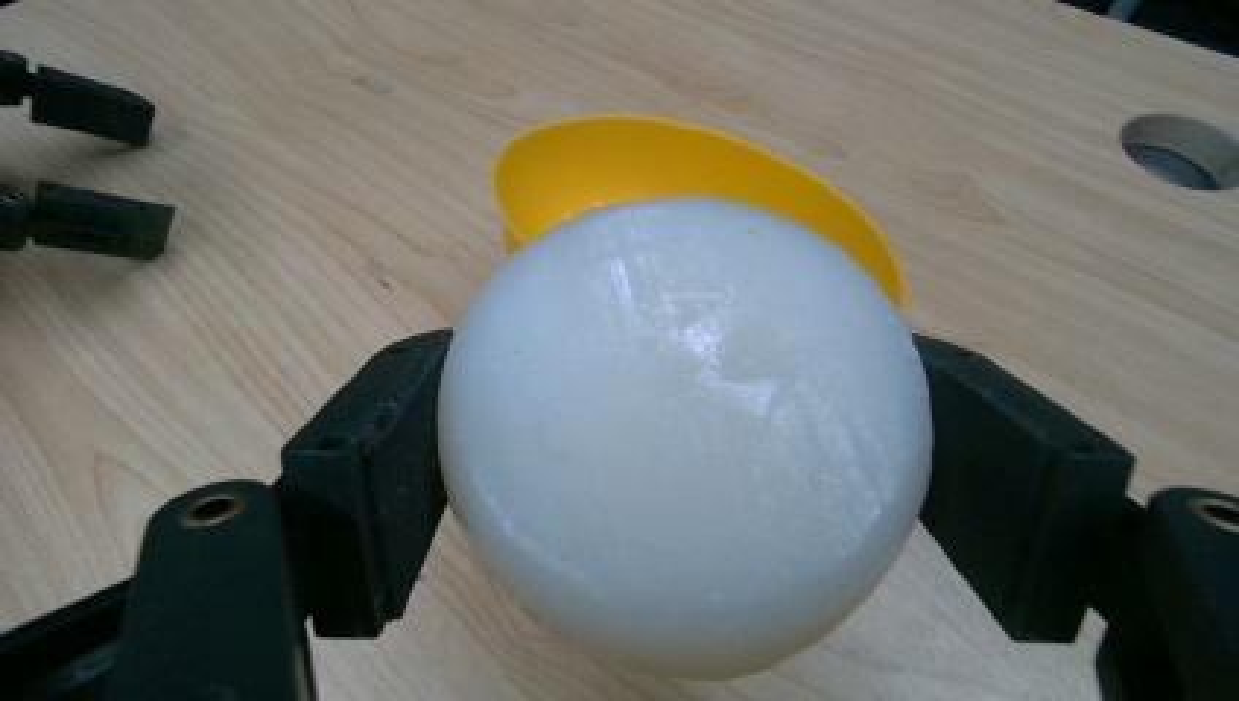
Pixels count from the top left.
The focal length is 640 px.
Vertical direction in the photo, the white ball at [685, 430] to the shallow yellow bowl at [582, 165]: up.
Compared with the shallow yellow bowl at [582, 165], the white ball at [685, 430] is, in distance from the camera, closer.
